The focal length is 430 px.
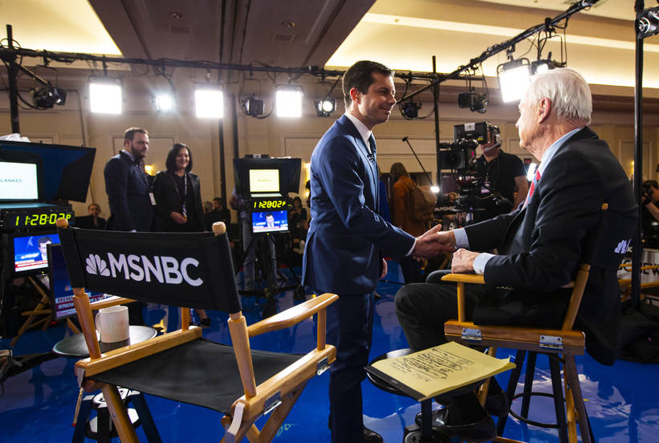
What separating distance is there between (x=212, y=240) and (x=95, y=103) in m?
6.38

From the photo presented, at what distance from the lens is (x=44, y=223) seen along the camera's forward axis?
2.62m

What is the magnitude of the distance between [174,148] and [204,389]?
131 inches

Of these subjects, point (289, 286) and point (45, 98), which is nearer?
point (289, 286)

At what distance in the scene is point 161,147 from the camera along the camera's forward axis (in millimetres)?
8980

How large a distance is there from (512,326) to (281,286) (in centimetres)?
444

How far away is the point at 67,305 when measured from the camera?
2.99 m

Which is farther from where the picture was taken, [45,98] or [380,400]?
[45,98]

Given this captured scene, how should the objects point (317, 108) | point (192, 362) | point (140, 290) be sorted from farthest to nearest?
point (317, 108), point (192, 362), point (140, 290)

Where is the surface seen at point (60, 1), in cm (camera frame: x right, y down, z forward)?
(-433, -355, 735)

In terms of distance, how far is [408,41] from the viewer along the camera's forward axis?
859 cm

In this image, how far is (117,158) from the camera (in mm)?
3690

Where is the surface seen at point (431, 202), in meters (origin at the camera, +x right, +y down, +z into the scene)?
(1.15, -0.21, 4.81)

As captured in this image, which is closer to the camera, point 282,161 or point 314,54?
point 282,161

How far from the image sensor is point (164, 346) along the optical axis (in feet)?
4.74

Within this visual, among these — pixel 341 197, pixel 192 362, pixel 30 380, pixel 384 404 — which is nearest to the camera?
pixel 192 362

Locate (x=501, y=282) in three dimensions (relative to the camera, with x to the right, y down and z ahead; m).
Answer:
(0.54, 0.19, 1.32)

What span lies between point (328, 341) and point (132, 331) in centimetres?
82

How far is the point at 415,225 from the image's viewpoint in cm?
474

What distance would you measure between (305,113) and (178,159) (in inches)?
235

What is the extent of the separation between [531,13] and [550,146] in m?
8.41

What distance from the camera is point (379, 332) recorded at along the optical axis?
11.8 ft

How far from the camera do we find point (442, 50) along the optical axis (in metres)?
8.90
